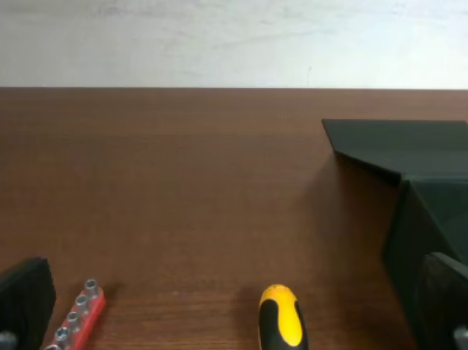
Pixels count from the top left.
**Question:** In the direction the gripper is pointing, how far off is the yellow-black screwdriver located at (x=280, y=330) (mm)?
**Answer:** 89 mm

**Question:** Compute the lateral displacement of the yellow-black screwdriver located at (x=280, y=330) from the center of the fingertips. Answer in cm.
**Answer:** right: 2.6 cm

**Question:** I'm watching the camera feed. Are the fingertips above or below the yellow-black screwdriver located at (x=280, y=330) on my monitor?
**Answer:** above

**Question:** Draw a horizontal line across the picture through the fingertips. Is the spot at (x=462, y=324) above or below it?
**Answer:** below

